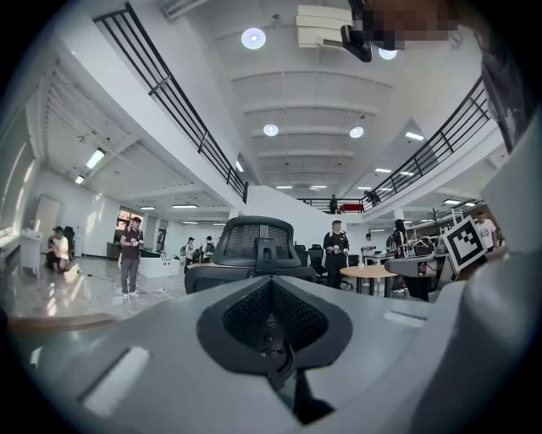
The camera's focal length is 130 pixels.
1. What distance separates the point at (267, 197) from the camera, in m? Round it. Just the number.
5.0
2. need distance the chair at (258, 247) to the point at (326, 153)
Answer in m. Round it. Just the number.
7.1
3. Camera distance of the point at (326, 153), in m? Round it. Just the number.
5.9
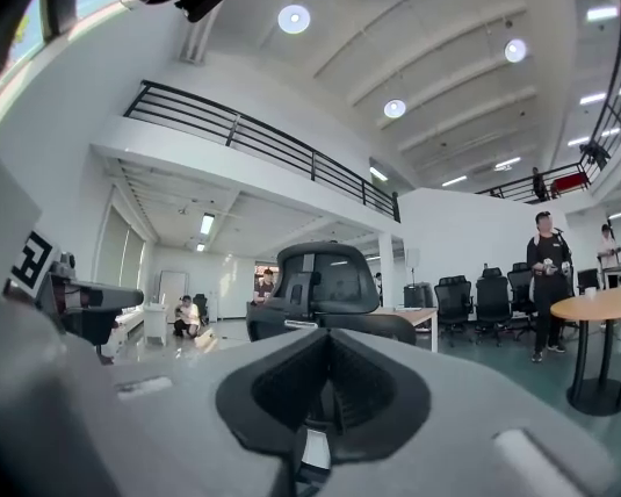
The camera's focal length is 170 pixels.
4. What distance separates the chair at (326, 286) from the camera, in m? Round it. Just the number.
0.4
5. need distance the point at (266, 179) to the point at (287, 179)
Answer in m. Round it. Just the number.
0.3
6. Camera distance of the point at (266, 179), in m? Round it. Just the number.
2.1
